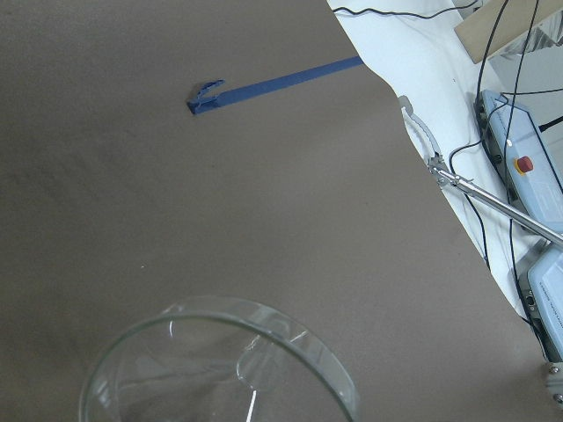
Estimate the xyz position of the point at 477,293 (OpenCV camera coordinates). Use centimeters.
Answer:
(18.6, 7.6, 38.9)

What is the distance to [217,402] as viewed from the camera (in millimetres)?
212

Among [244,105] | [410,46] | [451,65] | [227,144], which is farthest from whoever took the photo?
[451,65]

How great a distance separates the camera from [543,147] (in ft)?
2.786

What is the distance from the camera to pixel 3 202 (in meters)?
0.188

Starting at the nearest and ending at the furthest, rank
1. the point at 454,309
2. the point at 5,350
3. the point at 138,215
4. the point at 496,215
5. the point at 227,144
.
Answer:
the point at 5,350, the point at 138,215, the point at 227,144, the point at 454,309, the point at 496,215

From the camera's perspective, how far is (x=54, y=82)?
22.2cm

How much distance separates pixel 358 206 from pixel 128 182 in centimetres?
18.2

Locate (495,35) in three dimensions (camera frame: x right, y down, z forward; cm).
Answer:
(45.4, -37.8, 86.6)

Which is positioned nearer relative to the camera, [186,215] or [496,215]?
[186,215]

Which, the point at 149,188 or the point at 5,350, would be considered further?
the point at 149,188

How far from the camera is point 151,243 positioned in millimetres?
223

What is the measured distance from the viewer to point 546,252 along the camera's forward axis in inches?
27.63

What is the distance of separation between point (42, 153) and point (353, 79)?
0.933 feet

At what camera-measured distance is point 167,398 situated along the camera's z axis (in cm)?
19.9

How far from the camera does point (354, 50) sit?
413mm

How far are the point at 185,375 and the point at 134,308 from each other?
4.3 cm

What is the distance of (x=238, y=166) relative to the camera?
27.6 centimetres

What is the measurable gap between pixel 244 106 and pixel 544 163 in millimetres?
759

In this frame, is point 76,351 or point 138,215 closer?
point 76,351

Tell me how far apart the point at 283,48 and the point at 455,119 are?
0.490 meters

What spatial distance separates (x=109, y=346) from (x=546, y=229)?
715mm

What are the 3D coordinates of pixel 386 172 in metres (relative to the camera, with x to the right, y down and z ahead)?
(0.095, -0.037, 0.373)
